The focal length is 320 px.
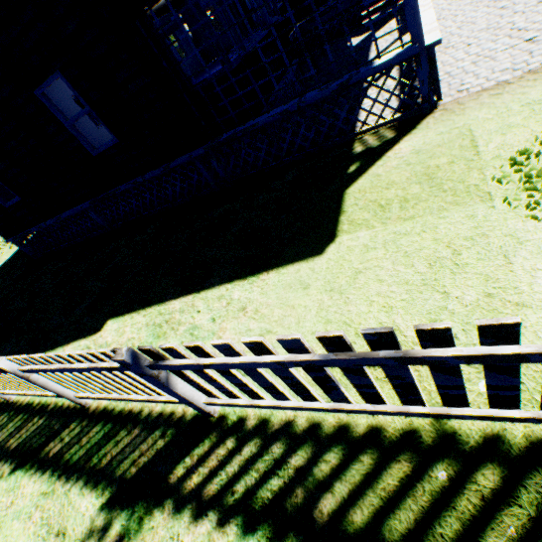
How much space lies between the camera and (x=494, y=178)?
3750mm

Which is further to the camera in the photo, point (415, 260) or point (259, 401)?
point (415, 260)

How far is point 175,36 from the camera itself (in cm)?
2272

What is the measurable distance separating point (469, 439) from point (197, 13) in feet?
23.1

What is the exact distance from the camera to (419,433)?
7.70 ft

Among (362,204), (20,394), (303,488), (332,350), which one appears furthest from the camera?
(20,394)

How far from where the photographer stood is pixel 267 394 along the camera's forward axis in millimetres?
3301

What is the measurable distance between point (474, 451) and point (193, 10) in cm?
714

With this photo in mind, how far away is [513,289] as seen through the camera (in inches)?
108

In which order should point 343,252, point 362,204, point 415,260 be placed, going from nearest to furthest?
point 415,260, point 343,252, point 362,204

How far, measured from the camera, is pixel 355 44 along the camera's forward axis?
1133 cm

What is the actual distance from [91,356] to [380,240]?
3.51 meters

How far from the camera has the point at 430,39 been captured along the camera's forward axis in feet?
17.2

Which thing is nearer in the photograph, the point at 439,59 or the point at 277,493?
the point at 277,493

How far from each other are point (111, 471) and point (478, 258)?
4672mm

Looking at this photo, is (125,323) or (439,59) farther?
(439,59)

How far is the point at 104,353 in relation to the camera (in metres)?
2.99

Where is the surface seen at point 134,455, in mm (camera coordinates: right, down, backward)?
(-1564, 2133, -3660)

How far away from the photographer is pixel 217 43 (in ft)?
20.6

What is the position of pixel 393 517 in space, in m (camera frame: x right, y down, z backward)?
(0.85, 1.72, -2.08)

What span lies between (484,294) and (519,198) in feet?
4.27

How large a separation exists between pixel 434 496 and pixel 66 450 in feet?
15.0

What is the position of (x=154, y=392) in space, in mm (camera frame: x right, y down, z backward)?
(-1310, 1387, -3614)
